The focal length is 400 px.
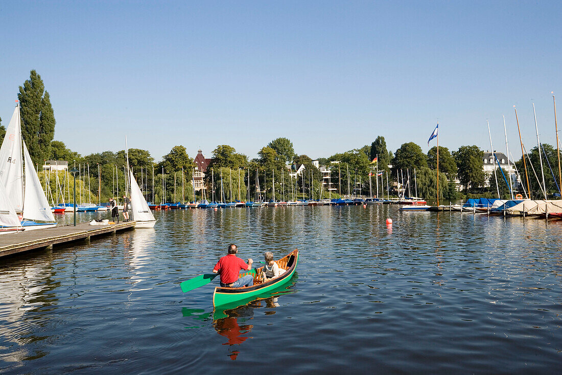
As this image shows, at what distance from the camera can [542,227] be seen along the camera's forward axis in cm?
4206

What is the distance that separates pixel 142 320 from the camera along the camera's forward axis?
1250 cm

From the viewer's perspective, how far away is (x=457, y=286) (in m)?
16.7

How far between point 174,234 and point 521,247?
30.1 meters

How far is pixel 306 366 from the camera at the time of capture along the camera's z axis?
916 cm

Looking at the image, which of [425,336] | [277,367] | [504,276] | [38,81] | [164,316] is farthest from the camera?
[38,81]

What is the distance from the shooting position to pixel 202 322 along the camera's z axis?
1236 cm

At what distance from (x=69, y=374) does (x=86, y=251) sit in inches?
831

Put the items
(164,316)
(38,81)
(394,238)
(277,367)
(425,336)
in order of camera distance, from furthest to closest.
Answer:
(38,81) > (394,238) > (164,316) > (425,336) > (277,367)

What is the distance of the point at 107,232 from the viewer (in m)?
36.0

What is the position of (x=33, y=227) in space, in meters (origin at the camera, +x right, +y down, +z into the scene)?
(-20.77, 3.39, 33.88)

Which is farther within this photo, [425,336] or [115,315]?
[115,315]

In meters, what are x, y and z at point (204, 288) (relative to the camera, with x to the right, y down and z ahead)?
(-3.21, 4.22, 16.80)

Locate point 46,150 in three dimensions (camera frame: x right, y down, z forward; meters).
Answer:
(-44.83, -7.12, 76.94)

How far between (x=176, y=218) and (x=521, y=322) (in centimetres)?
6129

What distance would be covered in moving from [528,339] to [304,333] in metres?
5.91

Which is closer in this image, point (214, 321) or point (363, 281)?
point (214, 321)

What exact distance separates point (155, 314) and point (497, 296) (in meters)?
12.3

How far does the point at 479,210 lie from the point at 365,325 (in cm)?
6614

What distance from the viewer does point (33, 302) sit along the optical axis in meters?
14.5

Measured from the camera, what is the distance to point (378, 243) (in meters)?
31.3

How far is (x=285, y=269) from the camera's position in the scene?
18.9 metres

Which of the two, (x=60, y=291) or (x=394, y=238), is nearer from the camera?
(x=60, y=291)
